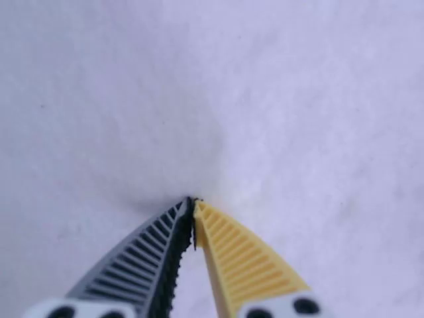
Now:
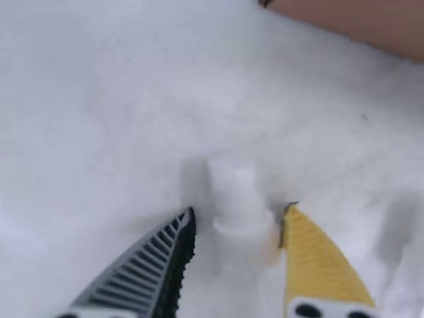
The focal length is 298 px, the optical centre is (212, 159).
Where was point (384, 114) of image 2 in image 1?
out of view
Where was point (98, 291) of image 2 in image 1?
on the gripper
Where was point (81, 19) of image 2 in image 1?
out of view
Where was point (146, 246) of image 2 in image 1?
on the gripper
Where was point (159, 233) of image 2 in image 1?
on the gripper
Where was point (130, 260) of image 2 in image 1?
on the gripper
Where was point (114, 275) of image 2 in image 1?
on the gripper
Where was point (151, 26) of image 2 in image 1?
out of view
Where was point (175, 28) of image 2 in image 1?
out of view
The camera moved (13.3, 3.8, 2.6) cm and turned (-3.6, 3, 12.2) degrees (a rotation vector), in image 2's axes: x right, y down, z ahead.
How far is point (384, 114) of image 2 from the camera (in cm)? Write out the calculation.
In image 1: out of view, so can't triangulate
Depth by eye ~ 12.8 cm
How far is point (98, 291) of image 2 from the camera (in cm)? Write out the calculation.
In image 1: it moves with the camera, so can't triangulate
Depth by eye ~ 8.1 cm
